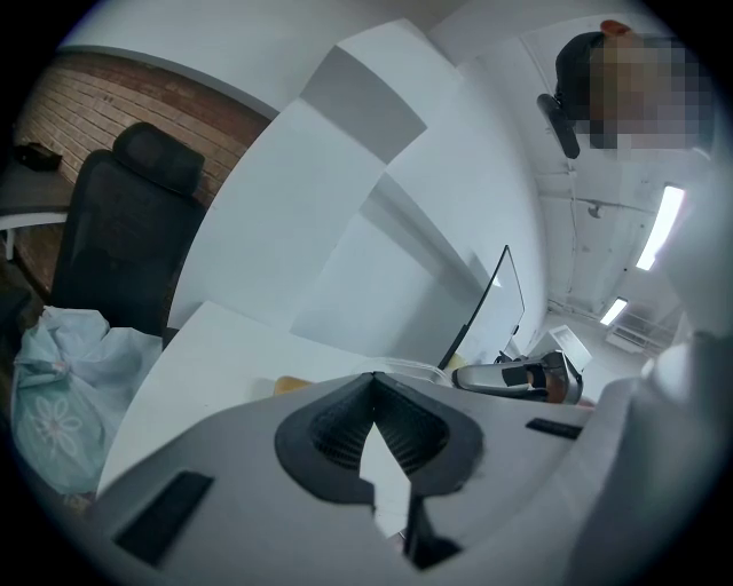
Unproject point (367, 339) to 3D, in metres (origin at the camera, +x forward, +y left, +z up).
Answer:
(0.985, 0.009, -0.284)

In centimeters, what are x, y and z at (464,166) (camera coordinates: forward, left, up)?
(77.5, -53.7, 69.9)

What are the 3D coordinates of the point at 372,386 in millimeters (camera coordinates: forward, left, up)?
(99, -3, -59)

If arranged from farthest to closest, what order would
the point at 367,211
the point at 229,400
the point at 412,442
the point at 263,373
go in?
the point at 367,211
the point at 263,373
the point at 229,400
the point at 412,442

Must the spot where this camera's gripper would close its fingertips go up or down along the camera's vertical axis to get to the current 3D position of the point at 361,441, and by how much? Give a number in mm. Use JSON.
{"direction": "down", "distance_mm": 39}

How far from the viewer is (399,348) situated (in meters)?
1.133

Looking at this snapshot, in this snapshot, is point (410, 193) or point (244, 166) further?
point (410, 193)

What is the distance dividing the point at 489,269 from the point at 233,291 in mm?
1505

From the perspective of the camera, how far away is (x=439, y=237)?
86.8cm

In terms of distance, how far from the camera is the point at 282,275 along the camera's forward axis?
523mm

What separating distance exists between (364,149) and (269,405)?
0.711m

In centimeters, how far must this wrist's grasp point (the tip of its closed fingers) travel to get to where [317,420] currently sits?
5.8

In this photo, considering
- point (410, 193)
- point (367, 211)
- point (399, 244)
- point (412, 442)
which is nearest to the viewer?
point (412, 442)

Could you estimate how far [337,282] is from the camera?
0.804m

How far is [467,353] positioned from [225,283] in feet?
4.300

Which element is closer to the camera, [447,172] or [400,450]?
[400,450]

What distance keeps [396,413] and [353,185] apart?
0.628 m

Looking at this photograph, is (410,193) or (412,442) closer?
(412,442)

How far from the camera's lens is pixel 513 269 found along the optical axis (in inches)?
41.61

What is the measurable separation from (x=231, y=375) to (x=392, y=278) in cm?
81.3

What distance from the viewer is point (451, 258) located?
40.00 inches

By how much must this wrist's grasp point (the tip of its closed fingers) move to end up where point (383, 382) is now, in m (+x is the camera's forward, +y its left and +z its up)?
(-0.017, 0.000, 0.000)

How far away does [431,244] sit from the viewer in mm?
992

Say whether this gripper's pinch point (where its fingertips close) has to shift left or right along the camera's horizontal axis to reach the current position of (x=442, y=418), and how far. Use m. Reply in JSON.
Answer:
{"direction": "right", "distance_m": 0.021}

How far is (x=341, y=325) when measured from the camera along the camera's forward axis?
0.883 metres

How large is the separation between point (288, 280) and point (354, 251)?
0.362m

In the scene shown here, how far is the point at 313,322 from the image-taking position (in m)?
0.809
